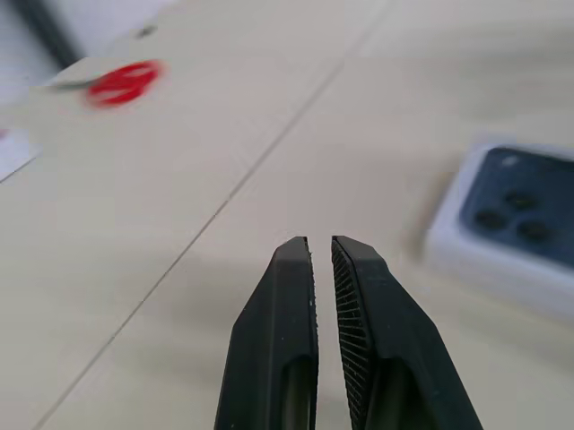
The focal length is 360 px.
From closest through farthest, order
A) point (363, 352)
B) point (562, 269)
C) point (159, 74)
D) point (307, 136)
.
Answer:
point (363, 352) → point (562, 269) → point (307, 136) → point (159, 74)

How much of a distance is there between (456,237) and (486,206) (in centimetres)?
2.4

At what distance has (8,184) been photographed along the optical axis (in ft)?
1.057

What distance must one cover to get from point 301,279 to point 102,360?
16.4cm

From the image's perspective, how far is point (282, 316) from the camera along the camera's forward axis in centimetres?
6.5

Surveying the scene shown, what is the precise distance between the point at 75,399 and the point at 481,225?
220 mm

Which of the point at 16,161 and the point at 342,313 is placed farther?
the point at 16,161

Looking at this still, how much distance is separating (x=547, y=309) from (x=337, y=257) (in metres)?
0.126

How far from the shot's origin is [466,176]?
0.195 m

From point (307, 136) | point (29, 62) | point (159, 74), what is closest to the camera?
point (307, 136)

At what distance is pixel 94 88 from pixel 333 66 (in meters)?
0.295

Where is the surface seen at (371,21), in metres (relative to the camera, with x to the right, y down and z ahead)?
(0.097, -0.224, 0.403)

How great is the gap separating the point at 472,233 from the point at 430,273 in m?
0.029

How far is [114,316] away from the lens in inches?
7.97

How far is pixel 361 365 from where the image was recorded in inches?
2.50

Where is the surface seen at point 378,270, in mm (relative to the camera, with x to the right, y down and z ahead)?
(19, 11, 74)

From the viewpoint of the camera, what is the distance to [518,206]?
176mm

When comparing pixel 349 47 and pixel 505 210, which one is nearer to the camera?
pixel 505 210

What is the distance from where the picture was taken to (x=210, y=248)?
22.2 centimetres

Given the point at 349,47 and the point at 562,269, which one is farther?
the point at 349,47

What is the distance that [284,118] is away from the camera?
30.3cm

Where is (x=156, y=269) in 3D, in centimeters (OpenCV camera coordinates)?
(-8.1, 3.3, 22.0)

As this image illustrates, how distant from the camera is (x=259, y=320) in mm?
65
